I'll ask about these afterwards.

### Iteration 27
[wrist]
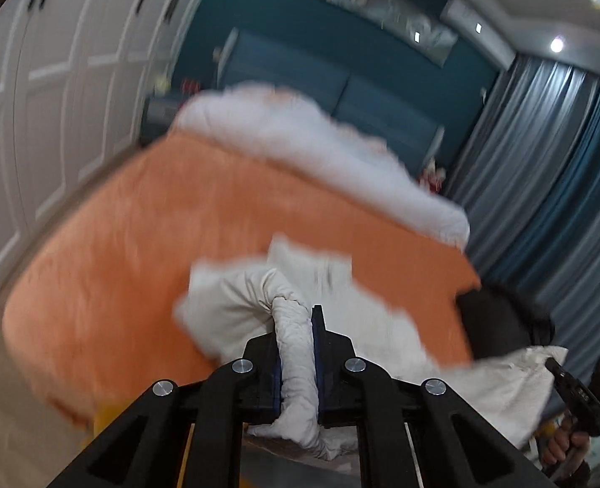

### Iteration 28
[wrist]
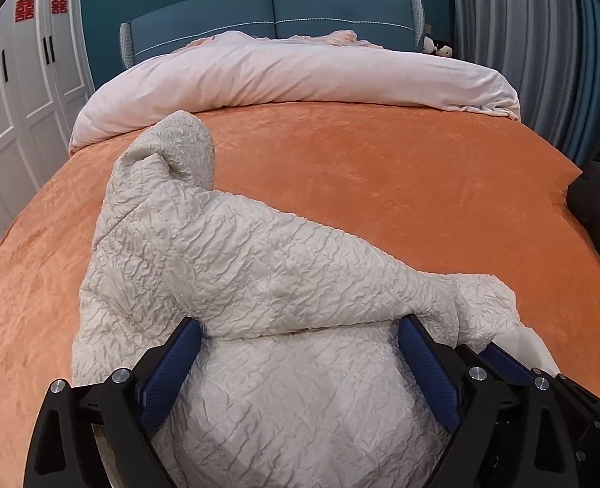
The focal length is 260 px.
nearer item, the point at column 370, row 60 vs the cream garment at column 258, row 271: cream garment at column 258, row 271
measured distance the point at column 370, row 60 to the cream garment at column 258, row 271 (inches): 28
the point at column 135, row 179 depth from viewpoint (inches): 5
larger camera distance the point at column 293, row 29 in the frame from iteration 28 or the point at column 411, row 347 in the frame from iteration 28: point at column 293, row 29 in the frame from iteration 28
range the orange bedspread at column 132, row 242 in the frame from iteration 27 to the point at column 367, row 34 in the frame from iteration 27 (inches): 85
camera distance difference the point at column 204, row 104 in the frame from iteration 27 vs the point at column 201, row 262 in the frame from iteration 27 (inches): 19
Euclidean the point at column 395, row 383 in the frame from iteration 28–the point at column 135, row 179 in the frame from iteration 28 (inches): 7
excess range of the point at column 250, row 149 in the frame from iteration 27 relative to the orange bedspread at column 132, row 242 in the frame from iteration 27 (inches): 23
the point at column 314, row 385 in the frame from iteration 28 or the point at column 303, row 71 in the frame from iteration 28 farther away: point at column 303, row 71 in the frame from iteration 28
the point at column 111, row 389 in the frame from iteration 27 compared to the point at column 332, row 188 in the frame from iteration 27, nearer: point at column 111, row 389 in the frame from iteration 27
